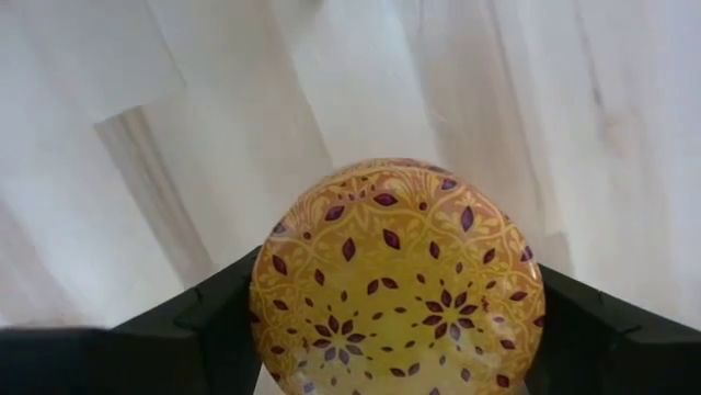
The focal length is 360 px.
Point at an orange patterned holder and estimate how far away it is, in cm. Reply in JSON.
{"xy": [398, 302], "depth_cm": 7.2}
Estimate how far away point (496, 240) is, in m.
0.070
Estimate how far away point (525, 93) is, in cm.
14.4
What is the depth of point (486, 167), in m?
0.153
